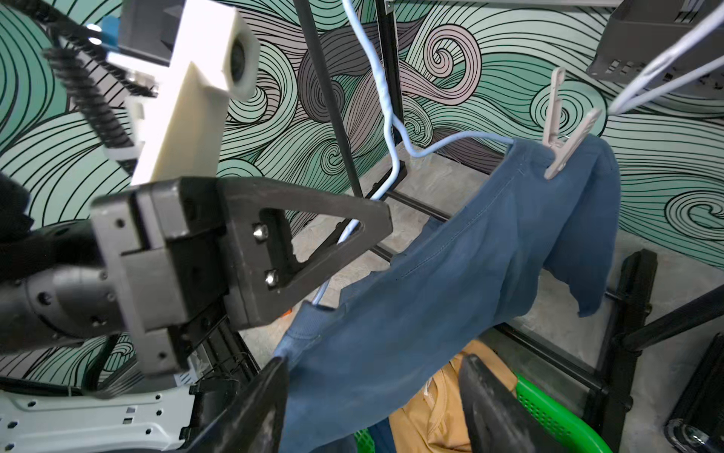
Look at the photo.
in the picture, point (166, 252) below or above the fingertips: above
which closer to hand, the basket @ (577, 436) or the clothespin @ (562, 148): the clothespin
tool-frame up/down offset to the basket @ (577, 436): down 27.5 cm
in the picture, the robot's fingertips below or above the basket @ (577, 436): above
